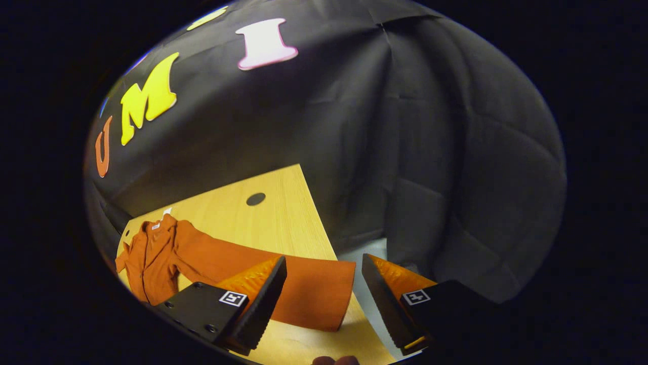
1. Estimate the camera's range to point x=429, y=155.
Approx. 46.9 cm
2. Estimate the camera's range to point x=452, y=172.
Approx. 40.8 cm
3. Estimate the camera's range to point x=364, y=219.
Approx. 77.7 cm
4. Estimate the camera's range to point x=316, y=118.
Approx. 47.4 cm
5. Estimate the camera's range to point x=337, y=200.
Approx. 66.2 cm
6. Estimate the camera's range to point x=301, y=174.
Approx. 45.8 cm
